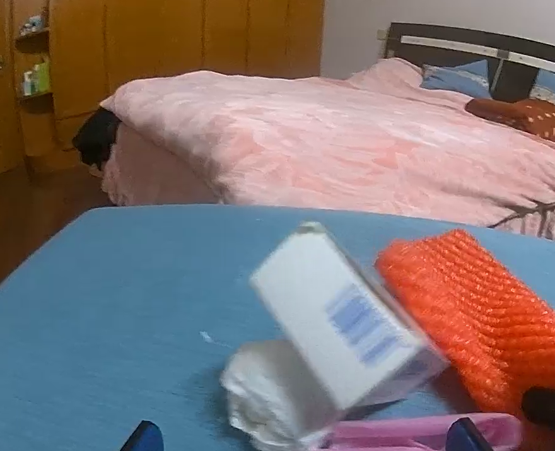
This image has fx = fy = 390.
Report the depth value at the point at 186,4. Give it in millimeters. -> I'd say 2597 millimeters.
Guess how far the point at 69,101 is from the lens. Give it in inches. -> 95.7 inches from the camera.
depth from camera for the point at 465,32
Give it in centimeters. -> Approximately 211.1 centimeters.
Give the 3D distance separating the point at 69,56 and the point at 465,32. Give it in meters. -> Roughly 2.643 meters in a straight line.
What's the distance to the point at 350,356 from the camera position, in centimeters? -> Approximately 10.7 centimeters.
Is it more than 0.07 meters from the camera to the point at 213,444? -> Yes.
